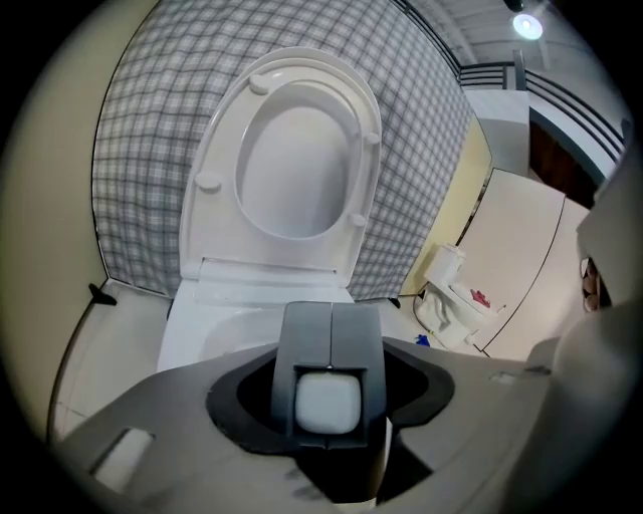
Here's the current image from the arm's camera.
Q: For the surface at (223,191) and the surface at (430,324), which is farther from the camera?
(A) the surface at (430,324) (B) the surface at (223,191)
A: (A) the surface at (430,324)
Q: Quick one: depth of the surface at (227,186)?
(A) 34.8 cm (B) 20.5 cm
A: (B) 20.5 cm
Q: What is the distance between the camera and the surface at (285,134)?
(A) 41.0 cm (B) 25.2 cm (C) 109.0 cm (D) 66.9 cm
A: (B) 25.2 cm
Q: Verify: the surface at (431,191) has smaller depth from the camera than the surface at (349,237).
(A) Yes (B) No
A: (B) No
